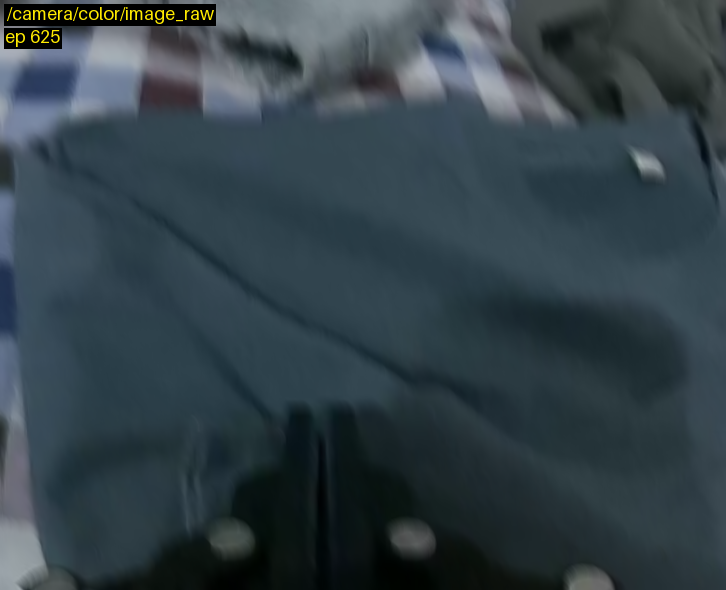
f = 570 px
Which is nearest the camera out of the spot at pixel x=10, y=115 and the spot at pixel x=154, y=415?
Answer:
The spot at pixel x=154, y=415.
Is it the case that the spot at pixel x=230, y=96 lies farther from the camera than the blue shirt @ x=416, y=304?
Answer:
Yes.
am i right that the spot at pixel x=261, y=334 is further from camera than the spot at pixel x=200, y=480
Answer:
Yes.
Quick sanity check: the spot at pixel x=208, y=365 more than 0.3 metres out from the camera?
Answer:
No.
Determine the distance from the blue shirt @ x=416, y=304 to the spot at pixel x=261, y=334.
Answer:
0.049 metres.
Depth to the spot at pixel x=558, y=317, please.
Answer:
0.185 metres.
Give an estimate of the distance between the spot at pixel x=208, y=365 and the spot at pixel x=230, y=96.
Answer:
0.121 metres.
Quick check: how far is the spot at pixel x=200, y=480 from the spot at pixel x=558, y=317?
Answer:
0.126 metres.
